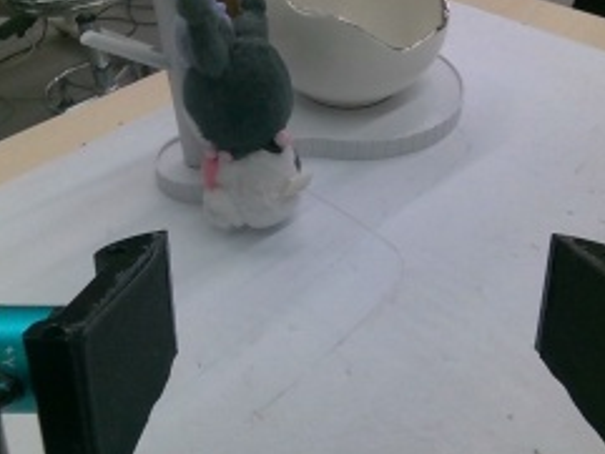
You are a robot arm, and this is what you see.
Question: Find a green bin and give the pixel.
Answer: Not visible.

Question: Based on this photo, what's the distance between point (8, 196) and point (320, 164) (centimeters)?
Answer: 20.1 cm.

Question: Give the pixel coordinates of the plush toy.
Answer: (242, 116)

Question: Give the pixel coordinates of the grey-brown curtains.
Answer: Not in view.

